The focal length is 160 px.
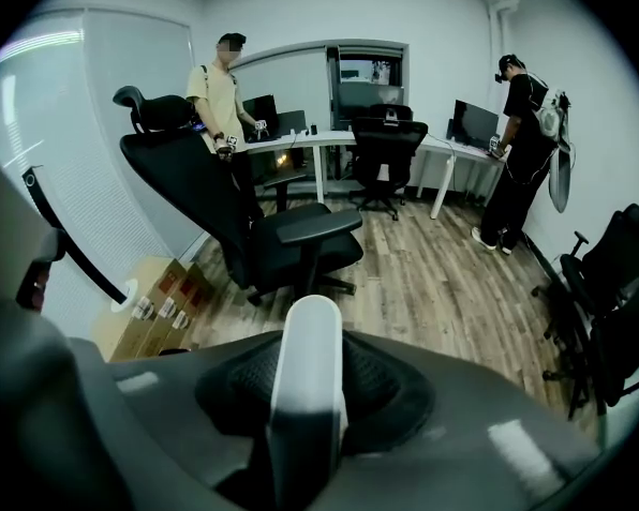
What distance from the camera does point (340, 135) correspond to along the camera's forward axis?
48.87 inches

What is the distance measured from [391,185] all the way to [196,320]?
185.3 centimetres

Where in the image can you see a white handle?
[307,375]

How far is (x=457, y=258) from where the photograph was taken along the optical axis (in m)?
1.133

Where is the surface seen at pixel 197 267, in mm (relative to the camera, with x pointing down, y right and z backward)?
(85, -834, -952)

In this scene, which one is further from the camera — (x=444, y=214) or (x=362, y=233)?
(x=444, y=214)

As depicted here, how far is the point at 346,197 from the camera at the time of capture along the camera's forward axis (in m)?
1.930

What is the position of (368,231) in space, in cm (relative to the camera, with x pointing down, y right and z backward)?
(-21.2, 44.2, -142.8)

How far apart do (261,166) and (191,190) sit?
253.0 centimetres

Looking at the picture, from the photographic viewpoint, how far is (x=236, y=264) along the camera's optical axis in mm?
500

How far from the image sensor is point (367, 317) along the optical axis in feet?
2.906

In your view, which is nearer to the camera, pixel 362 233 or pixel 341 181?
pixel 362 233

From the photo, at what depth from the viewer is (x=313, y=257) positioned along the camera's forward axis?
491 millimetres

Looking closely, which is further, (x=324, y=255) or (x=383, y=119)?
(x=383, y=119)

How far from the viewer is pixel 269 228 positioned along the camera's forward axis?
0.801m

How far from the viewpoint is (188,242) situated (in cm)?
132.6

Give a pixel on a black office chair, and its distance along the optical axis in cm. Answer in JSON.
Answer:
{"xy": [284, 234], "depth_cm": 40.9}

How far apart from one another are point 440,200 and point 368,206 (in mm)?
762

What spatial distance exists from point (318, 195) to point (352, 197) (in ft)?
1.924
